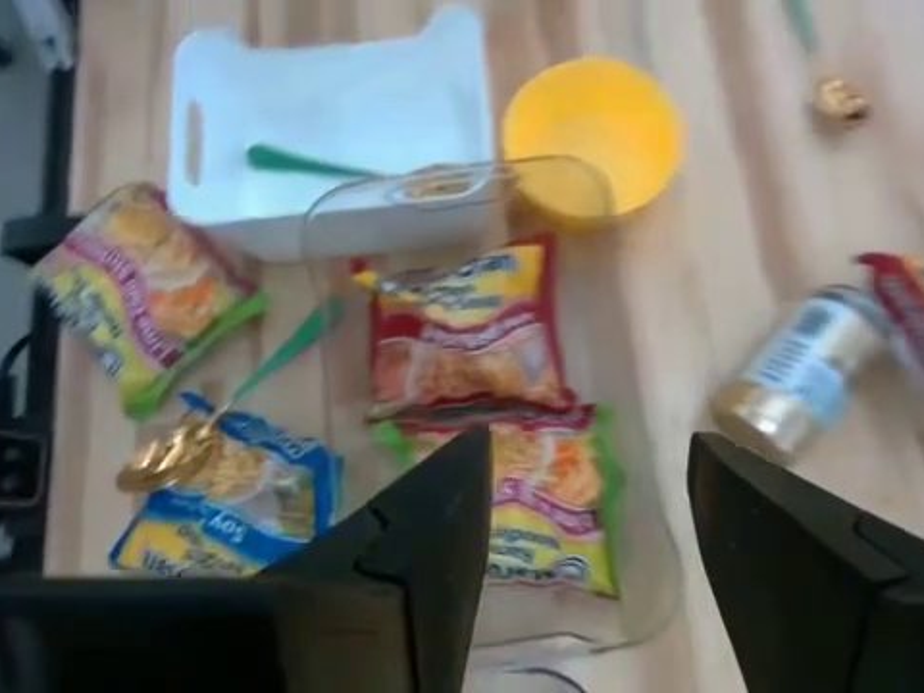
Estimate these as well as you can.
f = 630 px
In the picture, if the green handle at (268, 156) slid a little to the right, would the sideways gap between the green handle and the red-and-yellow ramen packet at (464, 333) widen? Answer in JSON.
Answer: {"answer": "no"}
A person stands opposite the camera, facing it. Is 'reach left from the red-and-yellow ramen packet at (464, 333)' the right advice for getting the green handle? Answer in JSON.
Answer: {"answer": "no"}
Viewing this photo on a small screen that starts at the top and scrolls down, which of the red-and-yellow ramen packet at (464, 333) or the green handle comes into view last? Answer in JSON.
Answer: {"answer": "the red-and-yellow ramen packet"}
